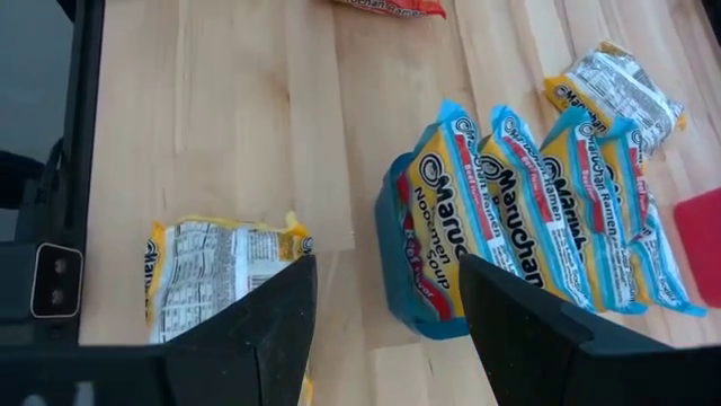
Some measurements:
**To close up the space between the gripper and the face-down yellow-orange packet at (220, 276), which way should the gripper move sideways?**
left

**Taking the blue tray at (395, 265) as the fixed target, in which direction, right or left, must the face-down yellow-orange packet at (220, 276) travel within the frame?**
right

